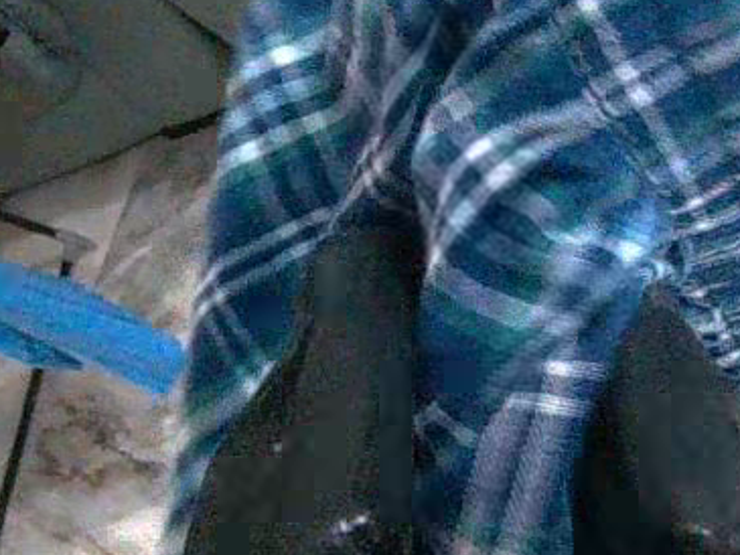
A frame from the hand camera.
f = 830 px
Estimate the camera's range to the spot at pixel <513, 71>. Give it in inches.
approx. 3.0 inches

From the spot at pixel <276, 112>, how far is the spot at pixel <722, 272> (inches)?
approx. 2.4 inches

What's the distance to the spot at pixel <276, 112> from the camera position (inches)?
approx. 4.4 inches

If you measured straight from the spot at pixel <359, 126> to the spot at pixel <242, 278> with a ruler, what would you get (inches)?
approx. 1.1 inches

